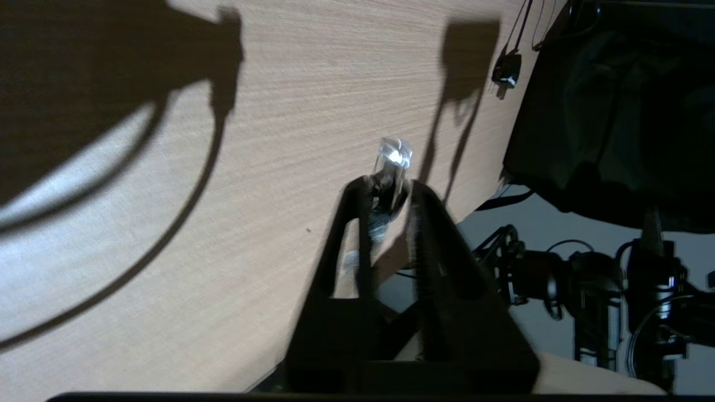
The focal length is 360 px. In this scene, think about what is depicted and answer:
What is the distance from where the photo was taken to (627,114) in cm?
53.4

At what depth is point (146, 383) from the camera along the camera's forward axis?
0.209 m

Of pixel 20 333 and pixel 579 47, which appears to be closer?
pixel 20 333

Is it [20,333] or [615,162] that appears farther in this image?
[615,162]

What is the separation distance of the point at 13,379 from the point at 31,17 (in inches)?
5.66

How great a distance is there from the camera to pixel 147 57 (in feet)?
0.486

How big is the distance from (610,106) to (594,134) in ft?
0.146

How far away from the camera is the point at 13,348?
0.482ft

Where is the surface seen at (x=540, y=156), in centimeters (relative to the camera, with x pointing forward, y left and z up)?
(59.3, -29.8, 8.2)

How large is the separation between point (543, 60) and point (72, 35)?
60.7cm

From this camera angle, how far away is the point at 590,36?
0.536 m

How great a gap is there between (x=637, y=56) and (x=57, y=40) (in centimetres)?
65.9

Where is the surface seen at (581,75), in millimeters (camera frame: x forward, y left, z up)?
(546, -336, 199)

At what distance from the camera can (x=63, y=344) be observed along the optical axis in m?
0.162

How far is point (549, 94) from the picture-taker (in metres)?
0.566

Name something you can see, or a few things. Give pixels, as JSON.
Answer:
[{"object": "clear connector", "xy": [394, 152]}]

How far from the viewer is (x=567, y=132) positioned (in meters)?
0.568
